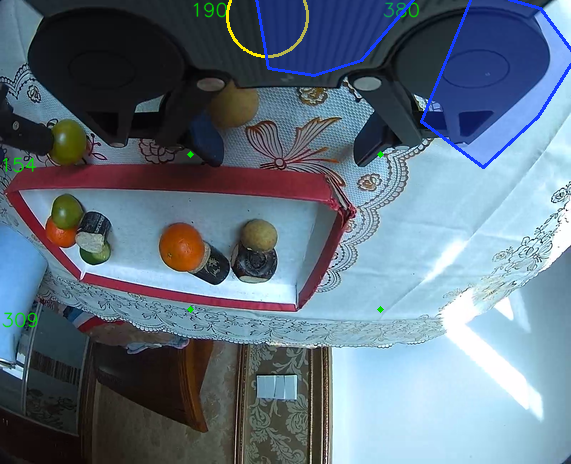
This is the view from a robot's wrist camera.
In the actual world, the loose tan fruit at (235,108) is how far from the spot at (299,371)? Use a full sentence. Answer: The spot at (299,371) lies at a distance from the loose tan fruit at (235,108) of about 881 mm.
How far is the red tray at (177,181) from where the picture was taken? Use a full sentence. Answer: In camera coordinates, the red tray at (177,181) has a depth of 161 mm.
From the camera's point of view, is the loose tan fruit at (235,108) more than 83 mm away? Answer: Yes
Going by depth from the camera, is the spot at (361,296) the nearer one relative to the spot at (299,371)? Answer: Yes
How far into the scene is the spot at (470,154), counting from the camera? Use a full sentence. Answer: The z-distance from the camera to the spot at (470,154) is 160 mm.
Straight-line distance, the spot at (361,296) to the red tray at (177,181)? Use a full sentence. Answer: The distance from the spot at (361,296) to the red tray at (177,181) is 287 mm.
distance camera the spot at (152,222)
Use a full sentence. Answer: The spot at (152,222) appears at a camera distance of 233 mm.
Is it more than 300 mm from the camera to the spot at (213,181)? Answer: No
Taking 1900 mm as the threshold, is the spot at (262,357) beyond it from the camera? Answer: No
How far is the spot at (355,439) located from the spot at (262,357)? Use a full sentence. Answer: The distance of the spot at (355,439) from the spot at (262,357) is about 470 mm.
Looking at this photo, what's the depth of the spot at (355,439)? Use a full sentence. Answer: The z-distance from the camera to the spot at (355,439) is 604 mm.
